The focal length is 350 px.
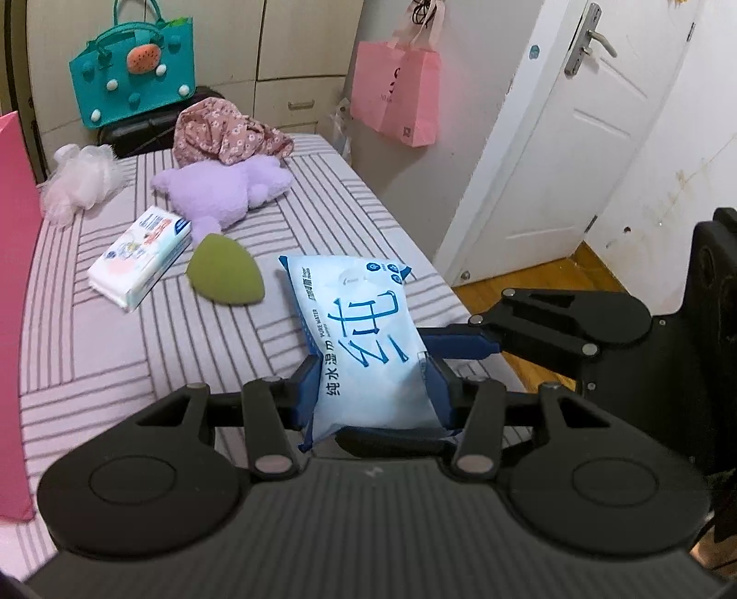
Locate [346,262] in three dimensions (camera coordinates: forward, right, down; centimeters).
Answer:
(19.7, -1.4, -1.3)

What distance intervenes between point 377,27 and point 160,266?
3.475ft

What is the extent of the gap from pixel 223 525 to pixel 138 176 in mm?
338

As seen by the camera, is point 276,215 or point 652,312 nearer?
point 276,215

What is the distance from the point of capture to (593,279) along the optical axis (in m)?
1.411

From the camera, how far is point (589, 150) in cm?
90.0

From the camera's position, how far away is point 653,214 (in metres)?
1.082

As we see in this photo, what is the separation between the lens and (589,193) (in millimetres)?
1109

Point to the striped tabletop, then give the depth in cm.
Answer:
(115,369), 15.5 cm

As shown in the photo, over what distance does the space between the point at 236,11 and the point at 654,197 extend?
1664mm

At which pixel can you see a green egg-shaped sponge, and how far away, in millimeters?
(226,277), 187 millimeters

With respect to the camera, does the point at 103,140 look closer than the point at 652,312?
Yes

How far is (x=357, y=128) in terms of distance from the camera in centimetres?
106.6

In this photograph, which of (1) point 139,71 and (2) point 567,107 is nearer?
(1) point 139,71

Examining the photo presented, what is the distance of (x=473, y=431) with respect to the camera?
0.232 feet

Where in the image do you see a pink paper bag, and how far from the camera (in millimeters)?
(396, 92), 799 millimeters

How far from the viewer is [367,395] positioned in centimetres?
14.9

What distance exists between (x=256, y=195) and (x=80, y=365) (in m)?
0.178

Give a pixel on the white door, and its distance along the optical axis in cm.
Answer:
(576, 138), 82.7 cm

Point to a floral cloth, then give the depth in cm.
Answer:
(226,138), 23.6 cm

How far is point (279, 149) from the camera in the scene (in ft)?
0.958

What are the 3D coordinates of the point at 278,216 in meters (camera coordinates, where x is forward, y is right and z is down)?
(0.270, -0.075, -0.056)

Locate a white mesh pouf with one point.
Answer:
(78, 180)
